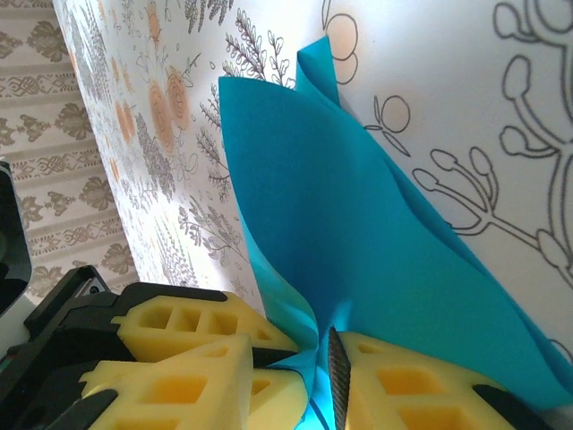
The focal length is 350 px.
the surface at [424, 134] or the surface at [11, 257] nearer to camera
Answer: the surface at [424, 134]
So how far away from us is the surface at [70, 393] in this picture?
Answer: Approximately 96 mm.
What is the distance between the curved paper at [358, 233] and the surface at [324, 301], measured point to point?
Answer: Around 26 mm.
